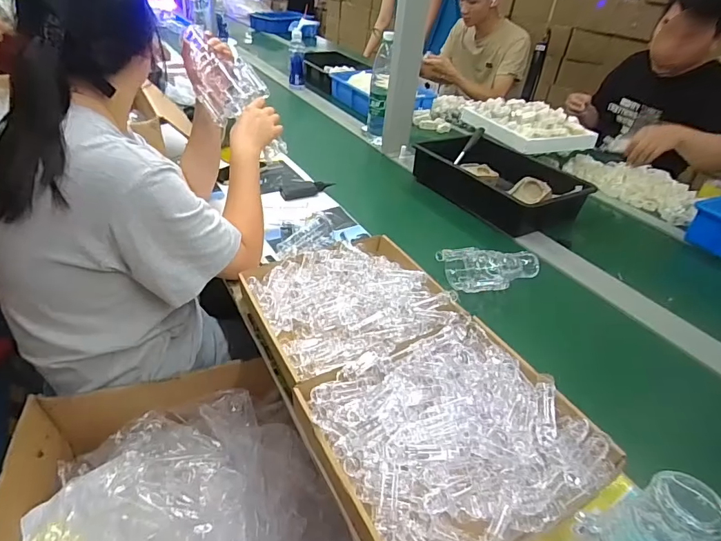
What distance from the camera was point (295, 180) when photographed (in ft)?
3.798

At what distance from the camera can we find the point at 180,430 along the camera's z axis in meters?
0.789

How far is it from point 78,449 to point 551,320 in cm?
102.6

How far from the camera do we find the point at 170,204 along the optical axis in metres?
0.614

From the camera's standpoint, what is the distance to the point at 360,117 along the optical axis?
1.637 metres

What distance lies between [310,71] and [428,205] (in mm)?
1075

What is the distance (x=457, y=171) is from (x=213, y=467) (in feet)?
2.890

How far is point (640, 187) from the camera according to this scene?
47.53 inches

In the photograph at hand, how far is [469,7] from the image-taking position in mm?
1794

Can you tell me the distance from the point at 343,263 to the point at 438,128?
0.996 meters

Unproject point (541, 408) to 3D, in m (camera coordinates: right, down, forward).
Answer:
(0.231, 0.176, 0.562)

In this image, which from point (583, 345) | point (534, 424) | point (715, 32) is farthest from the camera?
point (715, 32)

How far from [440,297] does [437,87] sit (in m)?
1.470

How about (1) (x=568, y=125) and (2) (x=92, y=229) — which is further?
(1) (x=568, y=125)

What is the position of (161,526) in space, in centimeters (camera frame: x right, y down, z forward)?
(-31.6, 40.6, 66.8)

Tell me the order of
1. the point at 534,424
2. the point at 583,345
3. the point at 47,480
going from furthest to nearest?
the point at 583,345, the point at 47,480, the point at 534,424

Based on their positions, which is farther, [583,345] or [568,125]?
[568,125]

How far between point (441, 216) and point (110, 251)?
2.609 ft

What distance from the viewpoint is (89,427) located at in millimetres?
777

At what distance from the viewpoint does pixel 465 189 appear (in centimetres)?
111.8

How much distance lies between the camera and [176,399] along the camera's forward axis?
2.615 ft

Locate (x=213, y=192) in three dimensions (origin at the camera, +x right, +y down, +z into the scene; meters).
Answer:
(-0.360, -0.190, 1.034)

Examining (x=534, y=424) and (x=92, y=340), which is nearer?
(x=534, y=424)
